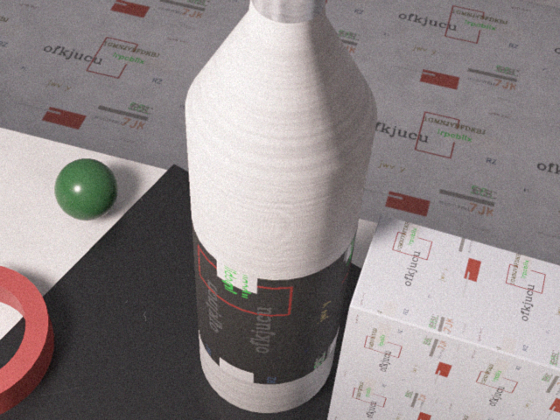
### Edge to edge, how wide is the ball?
0.04 metres

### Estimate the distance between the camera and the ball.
0.63 metres

